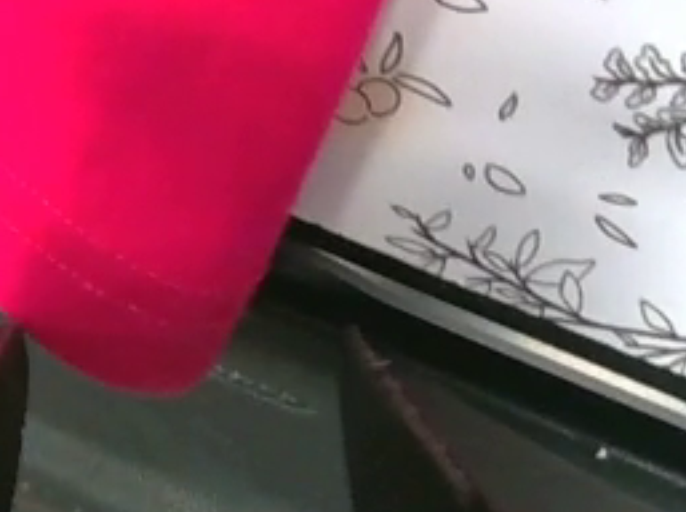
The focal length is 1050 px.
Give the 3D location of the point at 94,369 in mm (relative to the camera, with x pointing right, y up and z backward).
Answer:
(-34, -16, -141)

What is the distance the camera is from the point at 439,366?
0.486ft

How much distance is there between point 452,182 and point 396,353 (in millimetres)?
30

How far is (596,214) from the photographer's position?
127 mm

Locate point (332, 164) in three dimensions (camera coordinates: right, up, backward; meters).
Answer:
(-0.002, 0.012, -0.132)

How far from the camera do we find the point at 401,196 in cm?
13.2

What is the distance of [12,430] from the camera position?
5.03 inches

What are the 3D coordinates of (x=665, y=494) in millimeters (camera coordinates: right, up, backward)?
(43, -32, -149)

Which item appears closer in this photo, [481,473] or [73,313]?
[481,473]

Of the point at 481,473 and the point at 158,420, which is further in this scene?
the point at 158,420

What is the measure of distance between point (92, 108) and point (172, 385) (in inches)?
1.64

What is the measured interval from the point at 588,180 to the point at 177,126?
1.87 inches

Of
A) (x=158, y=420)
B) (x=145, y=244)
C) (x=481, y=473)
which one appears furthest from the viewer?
(x=158, y=420)

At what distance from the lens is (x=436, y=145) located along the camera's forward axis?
0.127m

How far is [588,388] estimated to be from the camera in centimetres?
14.2

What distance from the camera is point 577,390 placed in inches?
5.64

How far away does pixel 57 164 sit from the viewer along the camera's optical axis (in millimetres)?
125

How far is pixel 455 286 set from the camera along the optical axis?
13.8 cm

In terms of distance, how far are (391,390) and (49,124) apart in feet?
0.167

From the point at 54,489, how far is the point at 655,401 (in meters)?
0.104

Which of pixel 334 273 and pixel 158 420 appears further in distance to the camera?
pixel 158 420

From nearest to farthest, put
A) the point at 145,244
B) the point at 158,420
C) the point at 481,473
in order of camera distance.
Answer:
the point at 481,473 → the point at 145,244 → the point at 158,420
